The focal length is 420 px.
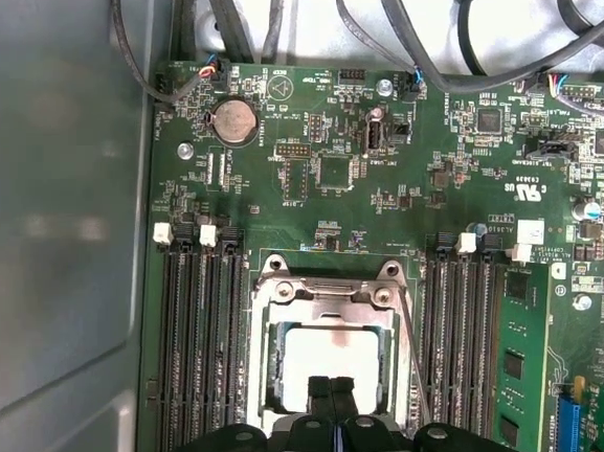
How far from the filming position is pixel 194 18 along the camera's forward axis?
219 mm

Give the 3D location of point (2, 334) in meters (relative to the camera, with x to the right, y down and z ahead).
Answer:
(-0.081, 0.029, 0.111)

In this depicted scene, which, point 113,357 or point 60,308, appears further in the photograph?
point 113,357

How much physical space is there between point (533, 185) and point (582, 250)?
0.128 ft

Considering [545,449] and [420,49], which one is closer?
[420,49]

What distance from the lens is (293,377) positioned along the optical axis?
18.9 centimetres

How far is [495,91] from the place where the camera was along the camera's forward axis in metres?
0.201

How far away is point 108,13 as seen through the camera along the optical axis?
6.28 inches

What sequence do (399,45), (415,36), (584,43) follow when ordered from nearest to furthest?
(415,36) → (584,43) → (399,45)

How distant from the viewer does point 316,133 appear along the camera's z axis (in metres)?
0.201

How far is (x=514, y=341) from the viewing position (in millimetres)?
178

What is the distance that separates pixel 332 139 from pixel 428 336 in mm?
105

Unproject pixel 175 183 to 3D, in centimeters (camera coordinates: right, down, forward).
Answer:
(-6.1, -2.0, 20.1)

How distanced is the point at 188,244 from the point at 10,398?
0.088m

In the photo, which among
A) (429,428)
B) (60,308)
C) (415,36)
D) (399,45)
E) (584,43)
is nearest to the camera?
(429,428)

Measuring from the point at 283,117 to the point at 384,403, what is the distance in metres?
0.144

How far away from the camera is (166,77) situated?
20.2 cm

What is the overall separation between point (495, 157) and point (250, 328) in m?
0.144

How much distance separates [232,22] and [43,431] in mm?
194

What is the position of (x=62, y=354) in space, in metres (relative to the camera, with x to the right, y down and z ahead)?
(-0.081, 0.043, 0.139)

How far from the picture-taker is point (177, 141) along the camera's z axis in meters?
0.202

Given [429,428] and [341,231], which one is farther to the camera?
[341,231]

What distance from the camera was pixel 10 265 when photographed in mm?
114
